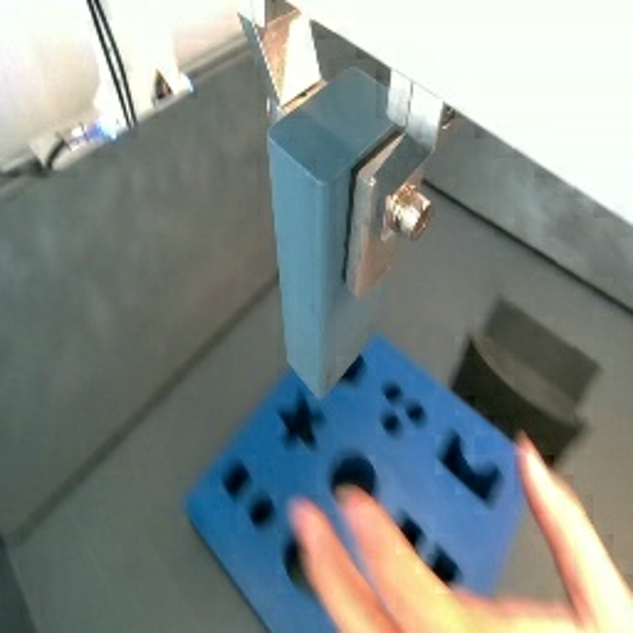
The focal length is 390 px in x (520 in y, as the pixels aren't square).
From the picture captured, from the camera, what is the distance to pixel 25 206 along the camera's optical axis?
37.6 cm

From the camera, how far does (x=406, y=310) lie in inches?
19.89

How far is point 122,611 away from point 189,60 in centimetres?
91.1

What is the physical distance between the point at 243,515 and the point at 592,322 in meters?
0.466

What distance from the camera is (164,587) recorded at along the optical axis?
349 mm

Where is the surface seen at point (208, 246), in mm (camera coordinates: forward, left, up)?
(479, 124, 68)

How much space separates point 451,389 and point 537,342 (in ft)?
0.364

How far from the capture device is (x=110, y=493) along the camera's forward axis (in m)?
0.392

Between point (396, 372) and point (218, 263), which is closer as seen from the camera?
point (396, 372)

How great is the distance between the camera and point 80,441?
39.9cm

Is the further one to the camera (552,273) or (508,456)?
(552,273)

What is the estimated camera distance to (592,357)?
0.467 m

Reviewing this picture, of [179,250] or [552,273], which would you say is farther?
[552,273]

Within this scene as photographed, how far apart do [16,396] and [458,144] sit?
0.631 meters

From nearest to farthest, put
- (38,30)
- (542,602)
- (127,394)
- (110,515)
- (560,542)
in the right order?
(560,542) → (542,602) → (110,515) → (127,394) → (38,30)

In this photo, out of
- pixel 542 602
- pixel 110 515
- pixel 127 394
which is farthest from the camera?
pixel 127 394

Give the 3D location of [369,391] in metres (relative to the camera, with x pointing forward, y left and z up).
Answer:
(0.389, -0.061, -0.055)

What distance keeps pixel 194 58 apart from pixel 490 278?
2.648 feet

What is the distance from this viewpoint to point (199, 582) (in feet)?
1.151

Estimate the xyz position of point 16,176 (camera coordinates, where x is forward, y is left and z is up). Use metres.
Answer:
(0.695, 0.531, 0.194)

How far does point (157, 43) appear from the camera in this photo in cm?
58.5

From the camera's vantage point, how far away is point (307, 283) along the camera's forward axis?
15.9 centimetres

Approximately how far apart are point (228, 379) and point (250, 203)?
0.178 m
